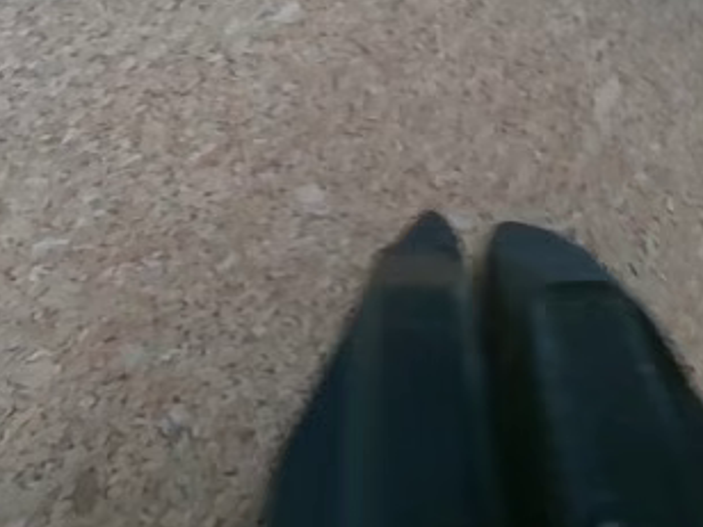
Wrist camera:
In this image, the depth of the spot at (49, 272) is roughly 11 centimetres.
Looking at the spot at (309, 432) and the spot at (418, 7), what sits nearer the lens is the spot at (309, 432).
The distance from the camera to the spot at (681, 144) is 12 centimetres.
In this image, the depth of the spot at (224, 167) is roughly 12 centimetres.
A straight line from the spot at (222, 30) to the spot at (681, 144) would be 7 centimetres long.
